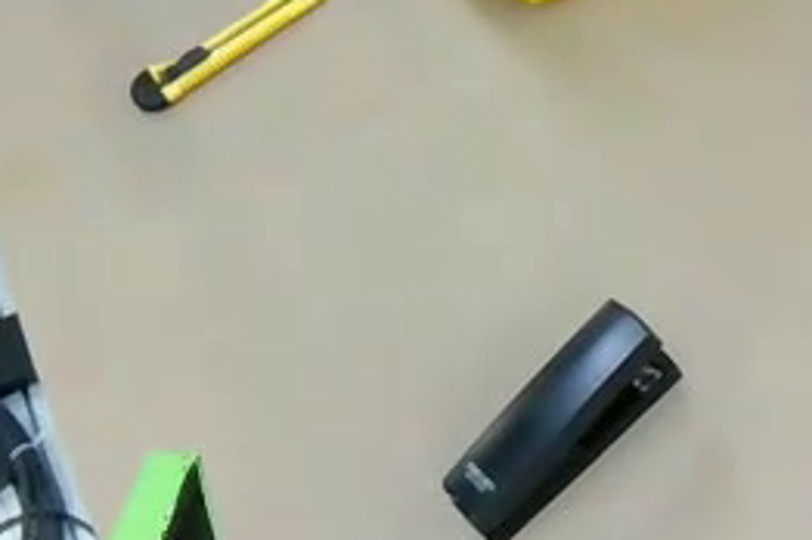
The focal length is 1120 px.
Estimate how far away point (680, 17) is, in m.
0.652
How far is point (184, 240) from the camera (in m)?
0.630
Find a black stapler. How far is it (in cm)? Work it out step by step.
Location: (602, 383)
Edges: (466, 516), (650, 332)
Size in pixels = √((650 − 466)² + (516 − 332)²) = 260 px
Real size ≈ 11.3 cm
Distance from the camera = focal length × real size / size in pixels = 1120 × 11.3 / 260 = 48.7 cm
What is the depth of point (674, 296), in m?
0.543
